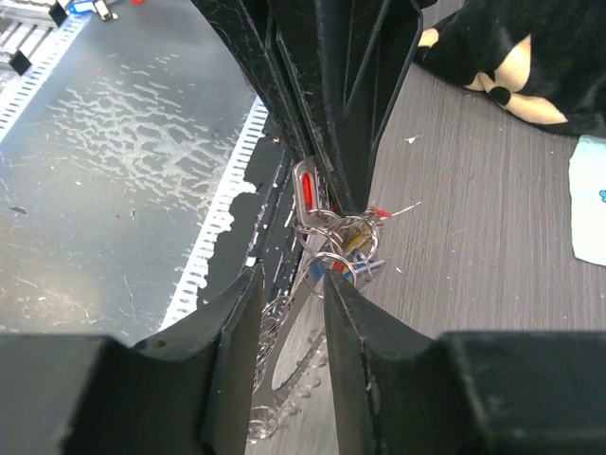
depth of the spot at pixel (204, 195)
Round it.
around 49 centimetres
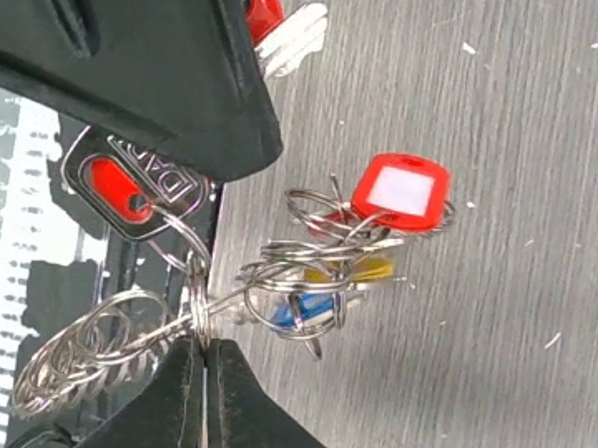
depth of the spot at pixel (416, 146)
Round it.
around 35 centimetres
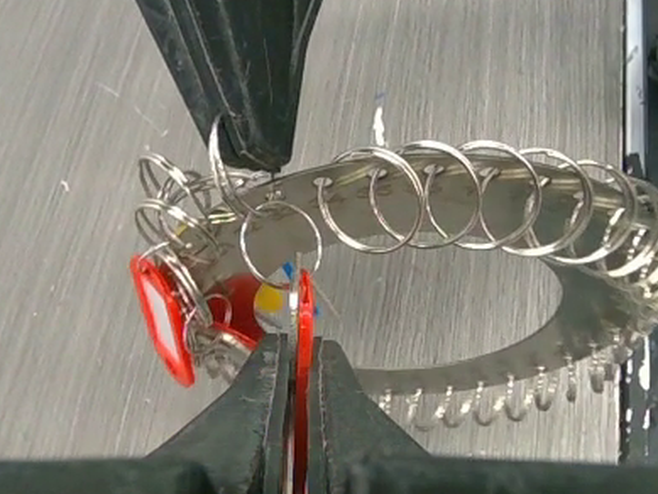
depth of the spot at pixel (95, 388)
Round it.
around 42 centimetres
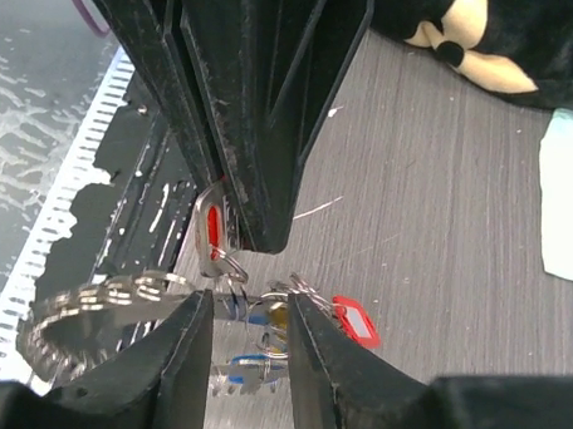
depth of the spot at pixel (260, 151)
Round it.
around 12 centimetres
